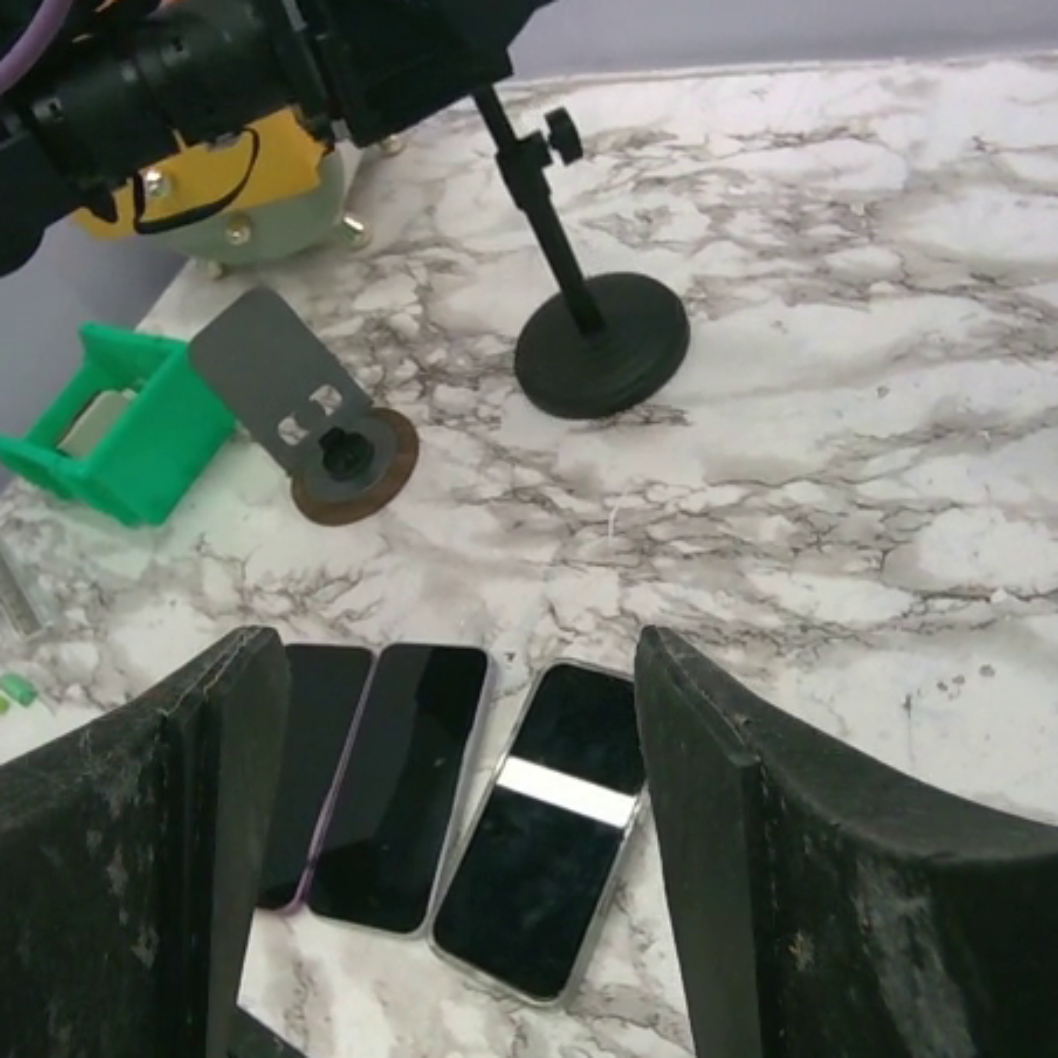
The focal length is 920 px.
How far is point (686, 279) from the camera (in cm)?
59.5
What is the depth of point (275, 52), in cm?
37.4
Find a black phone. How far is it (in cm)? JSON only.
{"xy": [331, 675], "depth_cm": 51.8}
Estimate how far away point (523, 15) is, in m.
0.37
